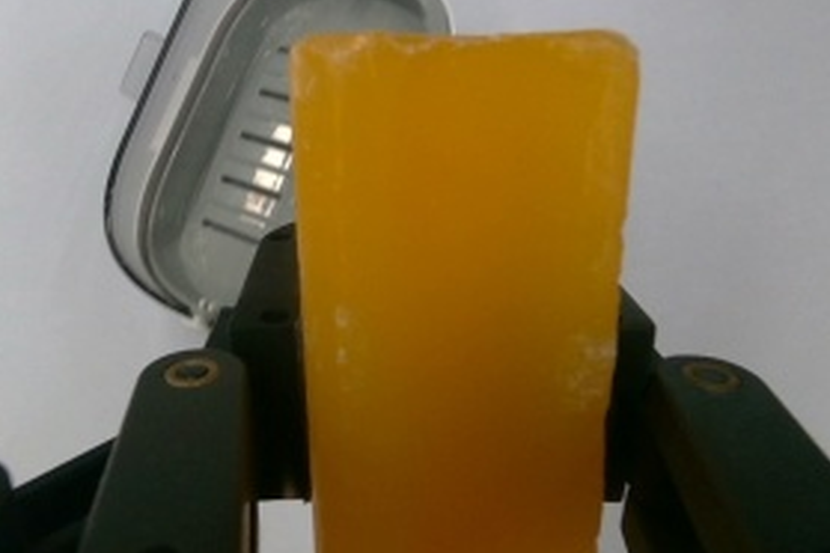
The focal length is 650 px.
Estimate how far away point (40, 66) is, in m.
0.263
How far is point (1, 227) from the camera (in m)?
0.257
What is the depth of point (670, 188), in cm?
23.0
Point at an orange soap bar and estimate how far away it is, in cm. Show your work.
Location: (462, 135)
Edges: (304, 340), (614, 340)
Size in pixels = 614 - 304 = 310 px
Actual size ≈ 3.5 cm
Distance from the camera = focal length · actual size / size in pixels = 650 · 3.5 / 310 = 7.3 cm
